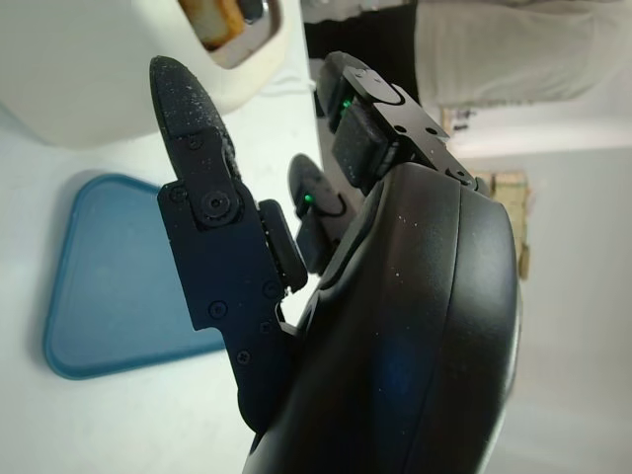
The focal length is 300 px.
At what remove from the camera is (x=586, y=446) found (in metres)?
3.125

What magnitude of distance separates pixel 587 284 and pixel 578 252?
0.371m

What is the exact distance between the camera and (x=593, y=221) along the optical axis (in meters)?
3.086

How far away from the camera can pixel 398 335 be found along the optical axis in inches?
2.23

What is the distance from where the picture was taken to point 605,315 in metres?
3.116

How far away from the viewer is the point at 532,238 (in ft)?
10.915

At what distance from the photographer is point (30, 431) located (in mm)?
199

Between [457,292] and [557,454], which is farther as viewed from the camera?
[557,454]

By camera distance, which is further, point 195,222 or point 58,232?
point 58,232

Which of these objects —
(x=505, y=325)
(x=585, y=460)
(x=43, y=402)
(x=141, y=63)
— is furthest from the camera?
(x=585, y=460)

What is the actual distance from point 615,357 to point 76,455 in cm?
471.8

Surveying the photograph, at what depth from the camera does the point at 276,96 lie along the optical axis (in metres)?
0.466

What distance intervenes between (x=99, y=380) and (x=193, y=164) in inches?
10.23

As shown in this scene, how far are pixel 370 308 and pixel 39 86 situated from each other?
212mm

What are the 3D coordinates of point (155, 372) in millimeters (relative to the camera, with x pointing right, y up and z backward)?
(-146, -137, -288)

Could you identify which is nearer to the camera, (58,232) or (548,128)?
(58,232)

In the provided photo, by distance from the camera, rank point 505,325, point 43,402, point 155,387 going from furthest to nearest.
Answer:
point 155,387, point 43,402, point 505,325

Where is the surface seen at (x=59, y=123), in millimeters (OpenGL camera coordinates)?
(-154, 68, -184)

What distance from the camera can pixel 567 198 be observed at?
10.410 ft

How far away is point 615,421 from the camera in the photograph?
10.004 feet

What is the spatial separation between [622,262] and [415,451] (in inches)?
174.65

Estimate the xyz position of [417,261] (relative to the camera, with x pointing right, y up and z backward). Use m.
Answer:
(0.024, -0.006, -0.063)

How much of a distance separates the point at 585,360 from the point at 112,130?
469.0cm
